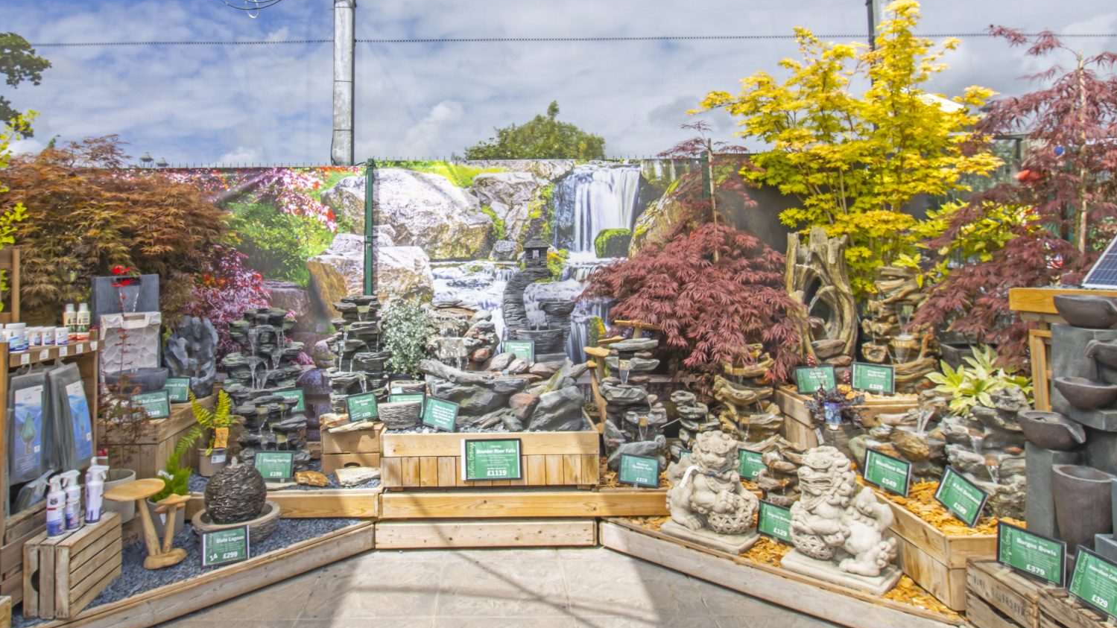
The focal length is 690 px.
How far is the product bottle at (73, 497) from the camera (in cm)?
325.2
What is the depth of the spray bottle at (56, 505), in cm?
317.2
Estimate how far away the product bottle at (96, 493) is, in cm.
334.0
